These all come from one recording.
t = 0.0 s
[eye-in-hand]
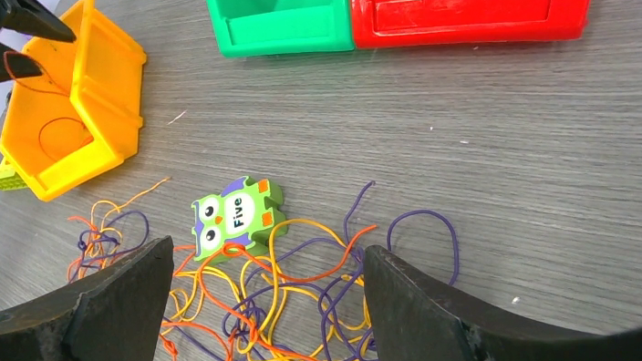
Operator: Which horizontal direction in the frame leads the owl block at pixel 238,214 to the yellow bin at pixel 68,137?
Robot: left
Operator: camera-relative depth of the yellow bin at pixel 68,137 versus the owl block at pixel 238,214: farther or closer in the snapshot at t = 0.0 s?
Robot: farther
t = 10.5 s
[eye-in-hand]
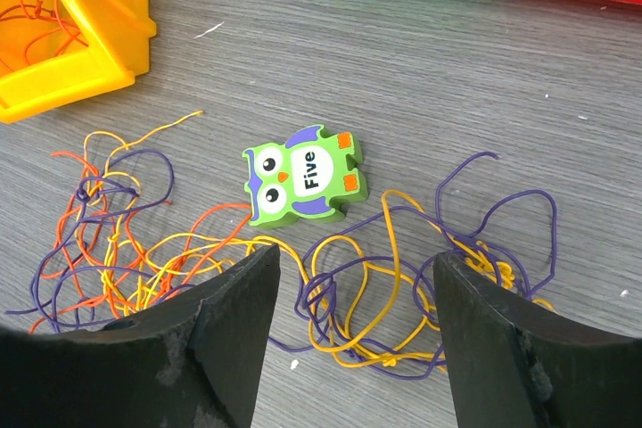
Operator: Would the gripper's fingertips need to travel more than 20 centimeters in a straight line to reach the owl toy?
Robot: nope
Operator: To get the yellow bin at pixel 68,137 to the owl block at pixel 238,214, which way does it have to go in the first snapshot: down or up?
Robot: down
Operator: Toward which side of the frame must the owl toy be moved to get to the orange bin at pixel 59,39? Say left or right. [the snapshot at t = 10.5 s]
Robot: left
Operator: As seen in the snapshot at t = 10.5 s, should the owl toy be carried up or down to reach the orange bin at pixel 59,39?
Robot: up
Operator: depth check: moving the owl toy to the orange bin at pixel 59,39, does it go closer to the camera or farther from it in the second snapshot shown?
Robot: farther
